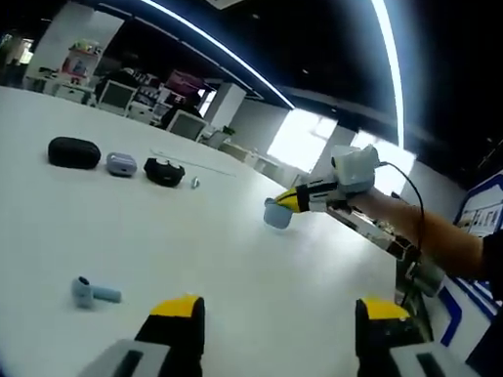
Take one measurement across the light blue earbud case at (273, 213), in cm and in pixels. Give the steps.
Real size ≈ 4.9 cm
Endpoints: (265, 209), (290, 221)
Apparent size = √((290 - 265)² + (221 - 209)²) = 28 px
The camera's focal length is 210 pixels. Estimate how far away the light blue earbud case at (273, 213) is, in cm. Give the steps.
Distance from the camera = focal length × real size / apparent size = 210 × 4.9 / 28 = 36.8 cm
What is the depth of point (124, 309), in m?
0.085
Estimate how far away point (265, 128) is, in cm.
608.9
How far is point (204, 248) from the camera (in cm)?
20.0
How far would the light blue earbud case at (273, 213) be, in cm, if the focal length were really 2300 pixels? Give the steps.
Distance from the camera = focal length × real size / apparent size = 2300 × 4.9 / 28 = 402.5 cm
